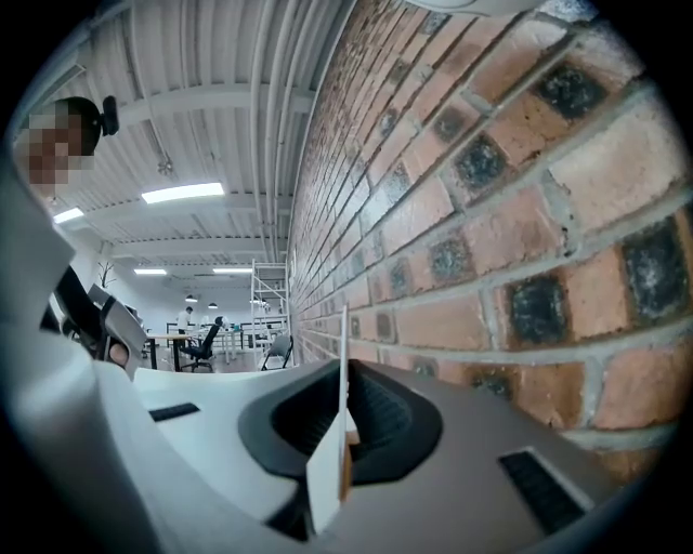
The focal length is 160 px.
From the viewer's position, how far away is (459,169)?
11.4 centimetres

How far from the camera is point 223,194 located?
1.53 m

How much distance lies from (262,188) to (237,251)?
83.98 inches

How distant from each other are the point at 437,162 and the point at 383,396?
7.97 inches

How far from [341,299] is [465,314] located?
11.95 inches

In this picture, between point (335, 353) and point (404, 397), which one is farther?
point (335, 353)

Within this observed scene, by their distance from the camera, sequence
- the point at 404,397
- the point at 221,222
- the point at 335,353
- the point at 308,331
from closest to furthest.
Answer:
the point at 404,397 < the point at 335,353 < the point at 308,331 < the point at 221,222

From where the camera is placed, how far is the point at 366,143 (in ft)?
0.86

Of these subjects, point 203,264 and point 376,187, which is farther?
point 203,264

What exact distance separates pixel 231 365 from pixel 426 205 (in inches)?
163.19

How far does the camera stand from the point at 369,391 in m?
0.08

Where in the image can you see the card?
(343, 358)

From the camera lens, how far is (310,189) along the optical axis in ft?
2.69

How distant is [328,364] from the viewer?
95 mm

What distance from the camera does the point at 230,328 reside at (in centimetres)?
352.3

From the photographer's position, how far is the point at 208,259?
11.642 feet

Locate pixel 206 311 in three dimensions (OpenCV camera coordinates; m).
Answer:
(-3.733, 0.952, 3.507)

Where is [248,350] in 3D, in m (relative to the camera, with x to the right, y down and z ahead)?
(-2.582, 1.972, 3.707)
